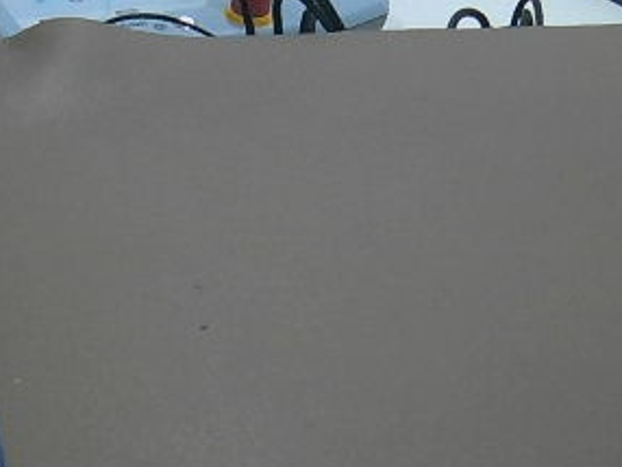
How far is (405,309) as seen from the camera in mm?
334

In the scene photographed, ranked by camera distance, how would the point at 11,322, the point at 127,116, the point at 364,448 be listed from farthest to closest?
1. the point at 127,116
2. the point at 11,322
3. the point at 364,448

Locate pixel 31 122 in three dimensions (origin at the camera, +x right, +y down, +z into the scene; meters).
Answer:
(-0.110, -0.044, 0.396)

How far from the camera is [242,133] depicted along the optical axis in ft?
1.365

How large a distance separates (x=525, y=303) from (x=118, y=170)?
0.154 meters

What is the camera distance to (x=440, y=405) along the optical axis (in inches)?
11.68

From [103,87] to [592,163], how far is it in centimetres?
20.6

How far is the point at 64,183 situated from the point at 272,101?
0.113 m

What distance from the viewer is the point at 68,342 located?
294 mm

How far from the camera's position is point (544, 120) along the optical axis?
1.525 feet

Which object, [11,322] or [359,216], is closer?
[11,322]

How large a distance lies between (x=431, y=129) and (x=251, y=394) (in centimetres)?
19.0

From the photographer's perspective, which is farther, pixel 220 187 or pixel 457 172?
pixel 457 172

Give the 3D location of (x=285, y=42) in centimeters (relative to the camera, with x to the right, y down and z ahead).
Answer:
(-1.3, -9.0, 49.4)

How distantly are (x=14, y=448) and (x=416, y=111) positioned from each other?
0.256 meters

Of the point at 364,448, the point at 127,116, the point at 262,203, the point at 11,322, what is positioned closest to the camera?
the point at 364,448

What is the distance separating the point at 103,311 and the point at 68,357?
0.079 ft

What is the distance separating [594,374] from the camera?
321 mm

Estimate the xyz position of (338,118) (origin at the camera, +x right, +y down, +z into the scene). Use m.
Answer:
(0.011, -0.048, 0.439)

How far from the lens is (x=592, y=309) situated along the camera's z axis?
0.350 m

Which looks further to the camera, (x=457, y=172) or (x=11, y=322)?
(x=457, y=172)

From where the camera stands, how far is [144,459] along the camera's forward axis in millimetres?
260

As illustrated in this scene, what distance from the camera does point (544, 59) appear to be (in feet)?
1.702
